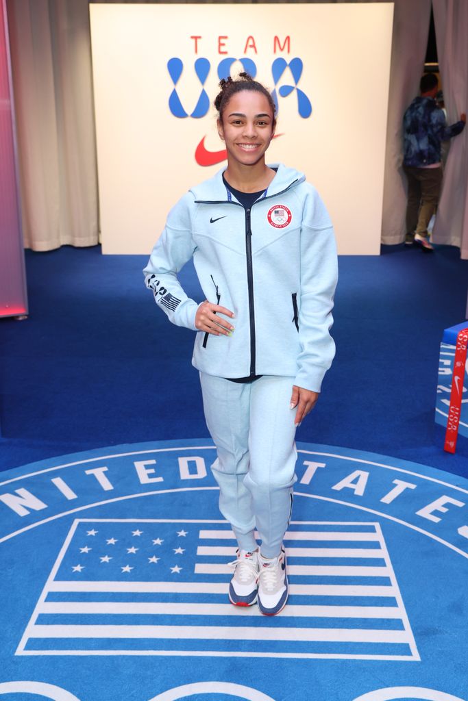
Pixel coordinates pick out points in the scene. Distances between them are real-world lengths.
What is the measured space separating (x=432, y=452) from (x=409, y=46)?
603cm

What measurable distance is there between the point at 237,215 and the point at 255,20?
6124 millimetres

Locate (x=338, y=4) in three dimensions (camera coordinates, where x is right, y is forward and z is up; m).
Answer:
(0.99, 7.62, 3.30)

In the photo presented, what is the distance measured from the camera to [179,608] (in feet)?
8.33

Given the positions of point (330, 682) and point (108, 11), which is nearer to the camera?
point (330, 682)

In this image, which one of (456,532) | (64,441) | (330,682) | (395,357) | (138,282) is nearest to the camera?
(330,682)

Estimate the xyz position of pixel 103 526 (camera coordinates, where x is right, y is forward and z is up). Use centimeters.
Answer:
(-49, 302, -66)

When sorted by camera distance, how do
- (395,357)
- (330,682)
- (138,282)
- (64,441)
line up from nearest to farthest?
(330,682) < (64,441) < (395,357) < (138,282)

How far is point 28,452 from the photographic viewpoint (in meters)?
3.70

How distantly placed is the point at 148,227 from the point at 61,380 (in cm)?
379

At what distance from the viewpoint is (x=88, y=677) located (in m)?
2.22

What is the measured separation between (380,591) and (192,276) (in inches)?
195

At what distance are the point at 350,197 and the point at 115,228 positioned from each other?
241 cm

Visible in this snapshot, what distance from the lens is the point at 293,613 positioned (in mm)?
2520

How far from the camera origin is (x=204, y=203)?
2.26 metres

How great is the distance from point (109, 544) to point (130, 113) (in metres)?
5.89

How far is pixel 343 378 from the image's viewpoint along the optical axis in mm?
4656

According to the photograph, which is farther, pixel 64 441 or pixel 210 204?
pixel 64 441

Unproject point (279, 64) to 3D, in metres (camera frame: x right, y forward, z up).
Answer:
(0.45, 7.75, 2.78)

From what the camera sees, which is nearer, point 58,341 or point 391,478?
point 391,478

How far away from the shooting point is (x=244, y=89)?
219 centimetres

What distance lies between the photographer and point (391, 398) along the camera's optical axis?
4344 mm

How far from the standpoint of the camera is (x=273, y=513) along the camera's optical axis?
235cm
